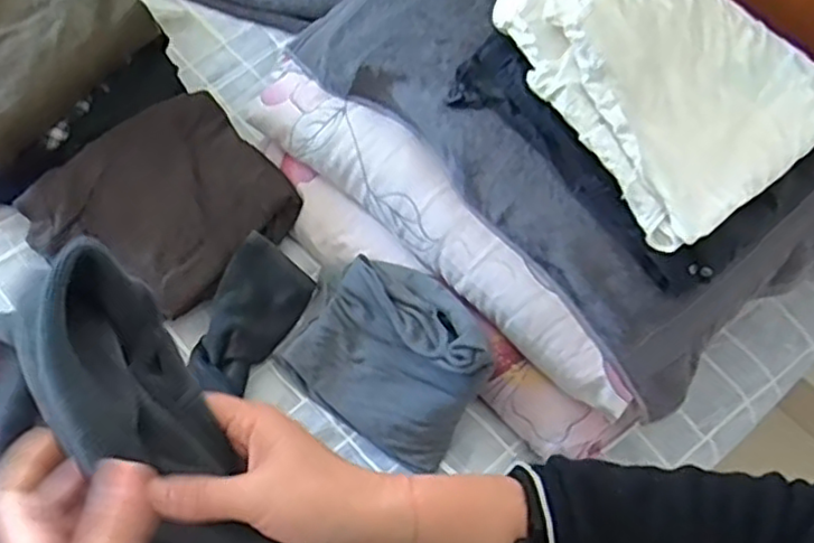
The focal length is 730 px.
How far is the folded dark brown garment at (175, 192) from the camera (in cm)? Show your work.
Edges: (40, 255), (222, 108)
Real size: about 33.1 cm
Size in pixels = sqrt((222 - 40)^2 + (255 - 108)^2) = 234 px
Distance = focal length * real size / size in pixels = 730 * 33.1 / 234 = 103.3 cm
